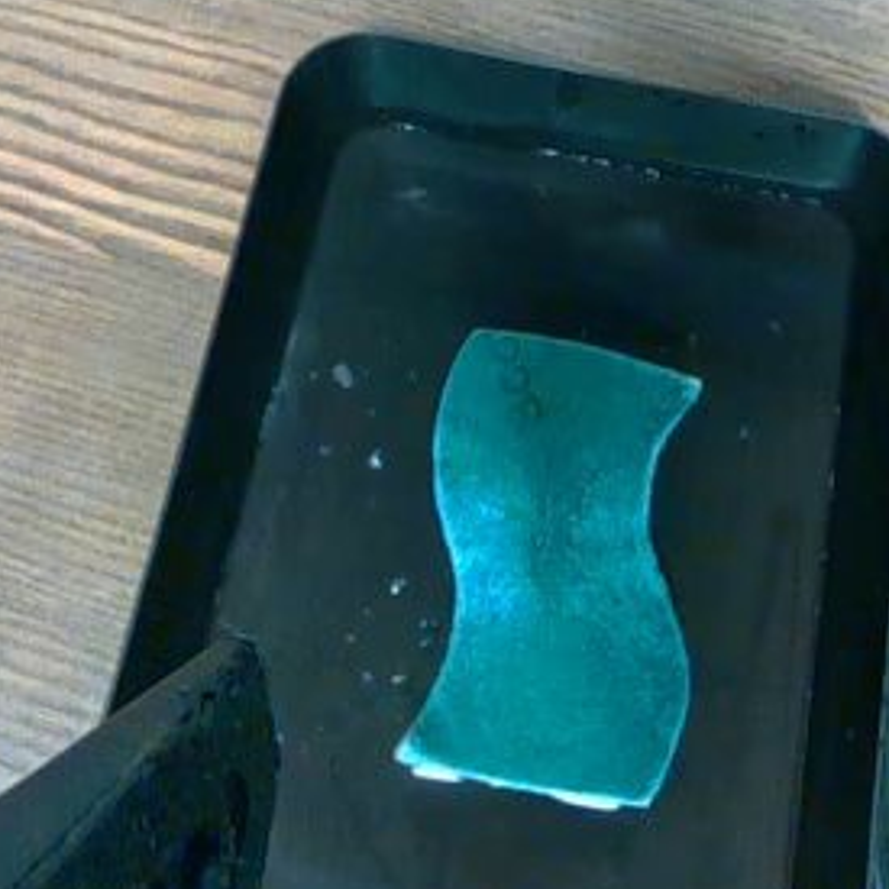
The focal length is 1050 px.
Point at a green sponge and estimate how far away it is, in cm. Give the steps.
Position in the image: (557, 709)
Opposite edges: (534, 790), (589, 347)
Size in pixels = √((589 − 534)² + (790 − 347)²) = 446 px
Actual size ≈ 11.3 cm
Depth = focal length × actual size ÷ size in pixels = 1050 × 11.3 ÷ 446 = 26.6 cm
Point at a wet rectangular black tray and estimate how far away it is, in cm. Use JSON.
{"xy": [680, 227], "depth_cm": 33.3}
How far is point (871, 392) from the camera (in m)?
0.311
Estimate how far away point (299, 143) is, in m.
0.314
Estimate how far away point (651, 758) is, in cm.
25.8
